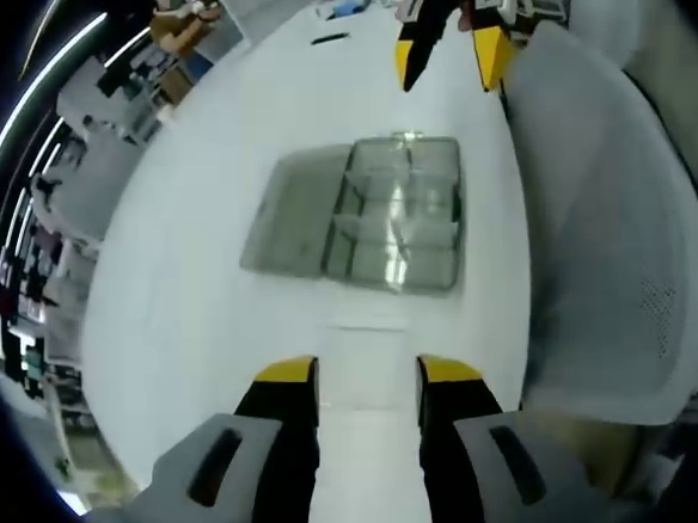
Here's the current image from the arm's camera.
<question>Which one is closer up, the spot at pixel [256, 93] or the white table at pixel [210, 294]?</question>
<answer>white table at pixel [210, 294]</answer>
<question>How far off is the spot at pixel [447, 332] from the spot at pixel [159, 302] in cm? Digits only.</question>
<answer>46.1</answer>
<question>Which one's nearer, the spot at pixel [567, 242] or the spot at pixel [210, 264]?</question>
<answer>spot at pixel [567, 242]</answer>
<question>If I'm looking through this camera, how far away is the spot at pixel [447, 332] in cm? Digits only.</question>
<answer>21.9</answer>
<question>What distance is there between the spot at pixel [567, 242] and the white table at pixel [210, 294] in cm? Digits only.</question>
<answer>45.2</answer>
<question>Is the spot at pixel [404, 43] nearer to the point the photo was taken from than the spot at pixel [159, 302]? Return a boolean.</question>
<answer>True</answer>
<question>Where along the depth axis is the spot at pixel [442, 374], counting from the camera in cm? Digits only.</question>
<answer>9.1</answer>
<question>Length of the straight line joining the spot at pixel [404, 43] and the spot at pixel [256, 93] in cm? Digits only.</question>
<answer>51.3</answer>
